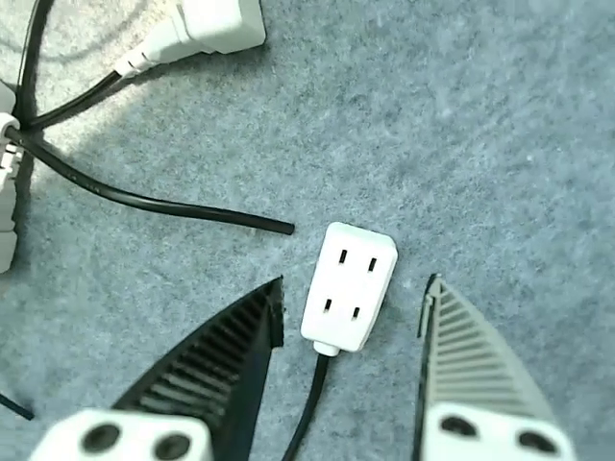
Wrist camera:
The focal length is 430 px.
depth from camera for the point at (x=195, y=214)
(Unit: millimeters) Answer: 169 millimeters
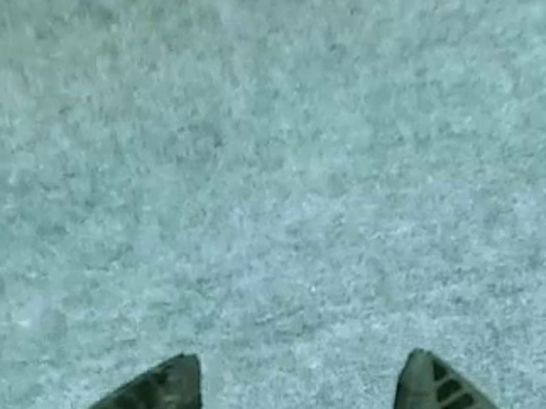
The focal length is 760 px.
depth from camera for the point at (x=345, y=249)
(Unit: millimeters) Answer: 228 millimeters
